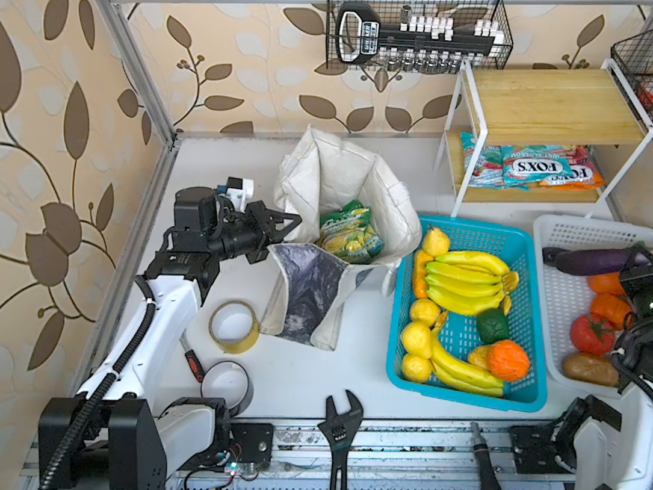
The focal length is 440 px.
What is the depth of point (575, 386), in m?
0.731
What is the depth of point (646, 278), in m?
0.686
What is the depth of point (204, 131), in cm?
126.4
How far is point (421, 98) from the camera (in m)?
1.170
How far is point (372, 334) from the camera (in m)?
0.878
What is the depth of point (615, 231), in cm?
92.5
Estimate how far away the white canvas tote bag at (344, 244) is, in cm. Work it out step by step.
True size ~ 40.2 cm
Opposite edges: (333, 345), (354, 143)
Size in pixels = sqrt((354 - 333)**2 + (345 - 143)**2) = 203 px
Depth = focal length * true size / size in pixels = 440 * 40.2 / 203 = 87.1 cm
